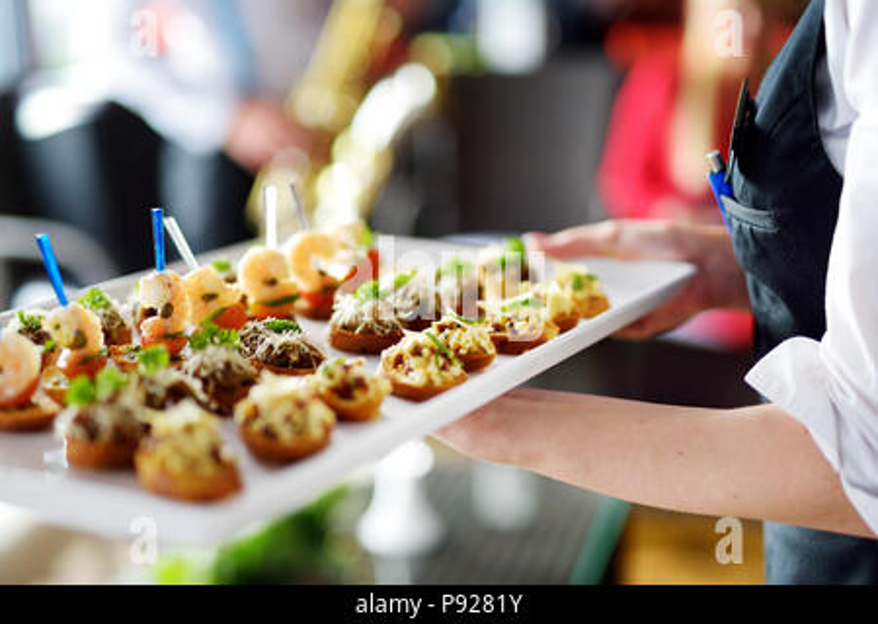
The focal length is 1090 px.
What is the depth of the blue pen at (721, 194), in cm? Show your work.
Edges: (712, 151), (728, 228)
True size across the line of sight ~ 5.1 cm
Size in the image = sqrt((728 - 712)**2 + (228 - 151)**2) = 79 px
Depth = focal length * true size / size in the image = 1090 * 5.1 / 79 = 70.4 cm
